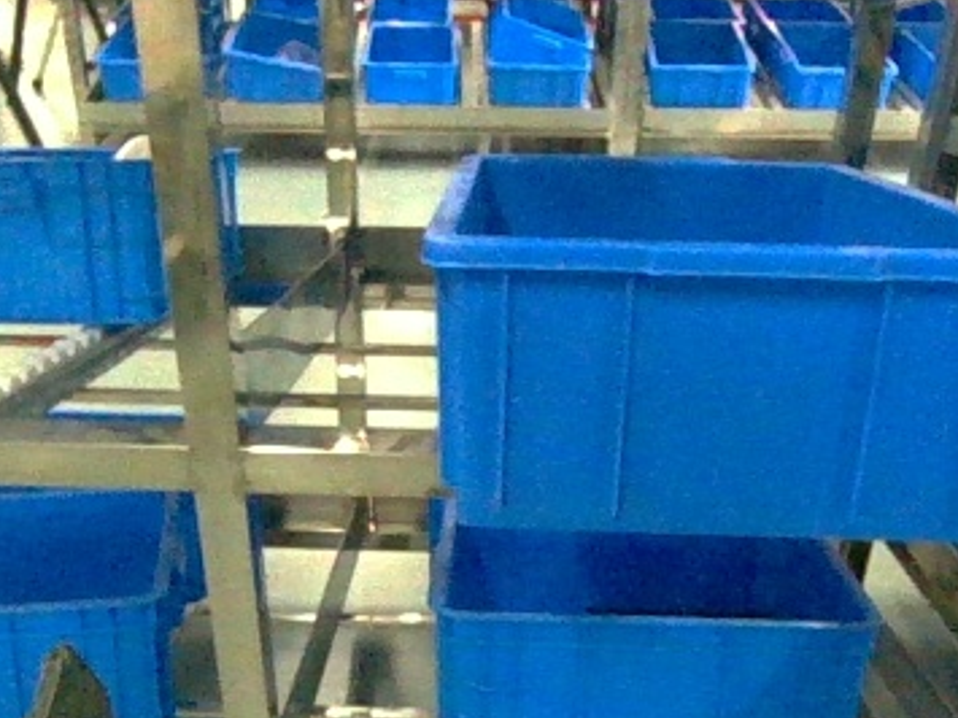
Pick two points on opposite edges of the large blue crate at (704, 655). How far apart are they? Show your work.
Actual size ≈ 40.9 cm
Opposite edges: (437, 634), (865, 668)
Size in the image = sqrt((865 - 437)^2 + (668 - 634)^2) = 429 px
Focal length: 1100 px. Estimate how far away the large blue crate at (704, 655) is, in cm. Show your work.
Distance = focal length * actual size / size in the image = 1100 * 40.9 / 429 = 104.9 cm
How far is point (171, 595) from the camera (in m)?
1.123
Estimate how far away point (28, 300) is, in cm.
107.0
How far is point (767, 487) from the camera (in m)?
0.642
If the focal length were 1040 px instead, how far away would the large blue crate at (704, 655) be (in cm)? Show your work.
Distance = focal length * actual size / size in the image = 1040 * 40.9 / 429 = 99.2 cm
